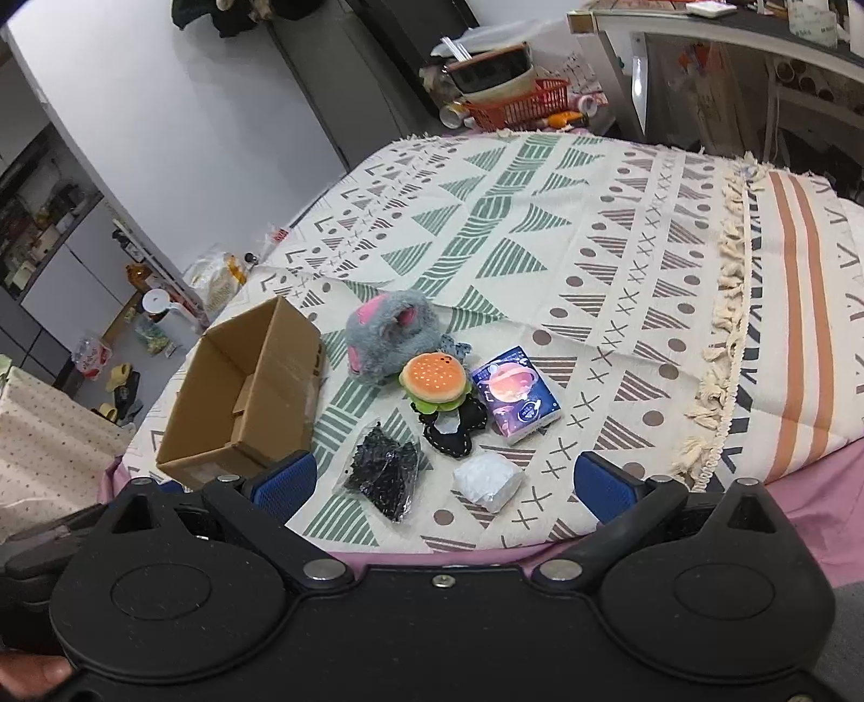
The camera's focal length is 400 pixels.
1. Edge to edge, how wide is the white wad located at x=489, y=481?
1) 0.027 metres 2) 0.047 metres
2
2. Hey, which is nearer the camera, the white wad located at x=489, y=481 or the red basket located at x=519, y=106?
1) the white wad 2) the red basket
1
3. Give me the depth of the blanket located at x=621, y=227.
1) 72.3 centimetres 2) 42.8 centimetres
2
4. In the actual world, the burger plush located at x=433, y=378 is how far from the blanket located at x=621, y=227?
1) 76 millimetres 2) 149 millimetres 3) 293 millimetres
3
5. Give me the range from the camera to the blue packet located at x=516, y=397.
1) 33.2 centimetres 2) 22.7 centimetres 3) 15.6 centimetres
1
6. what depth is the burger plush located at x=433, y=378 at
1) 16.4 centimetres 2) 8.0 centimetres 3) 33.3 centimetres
3
